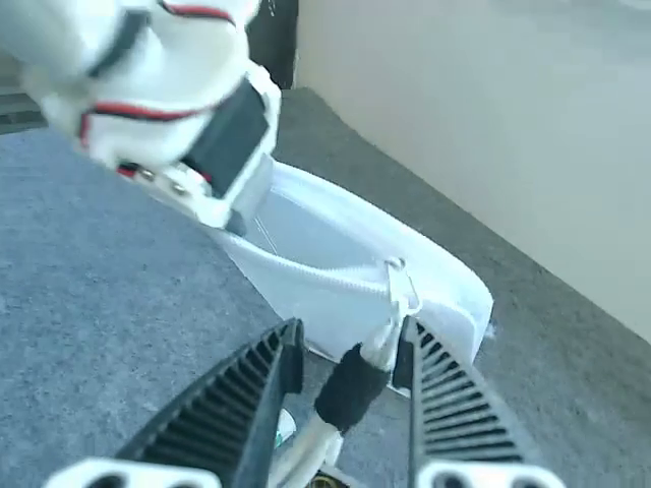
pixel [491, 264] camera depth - 48.4 cm
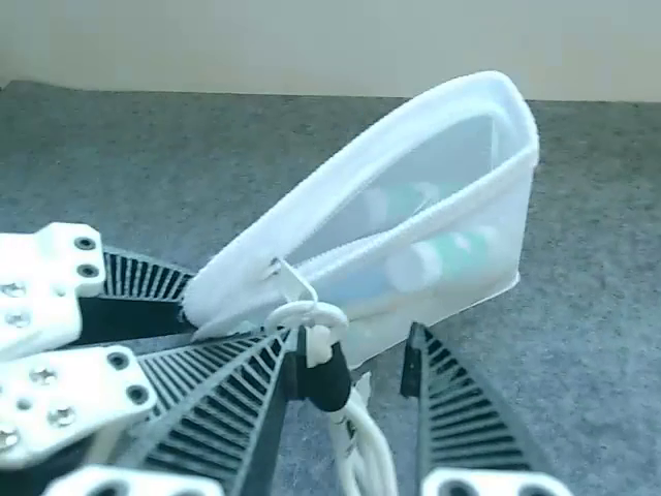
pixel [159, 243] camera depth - 41.5 cm
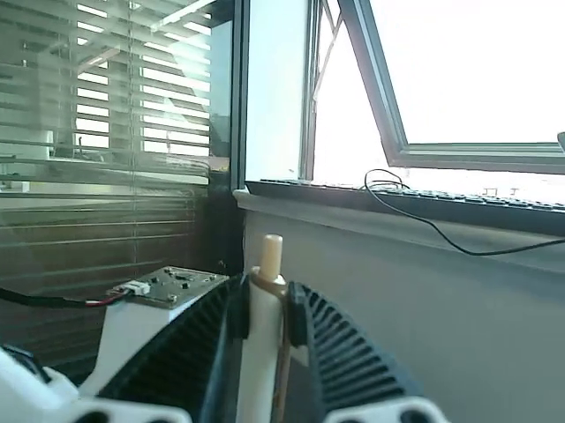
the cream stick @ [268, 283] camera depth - 12.8 cm
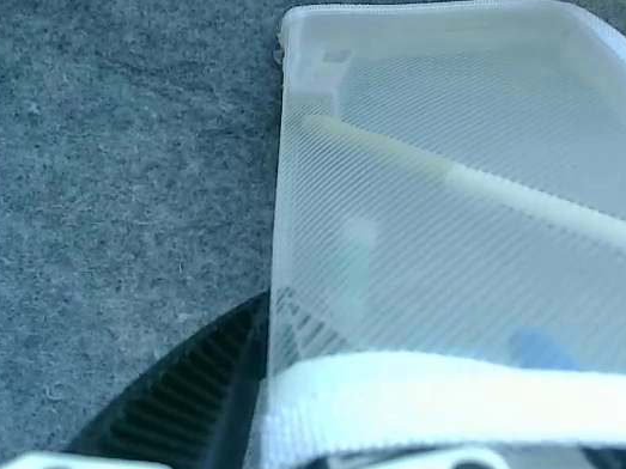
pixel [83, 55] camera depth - 24.7 cm
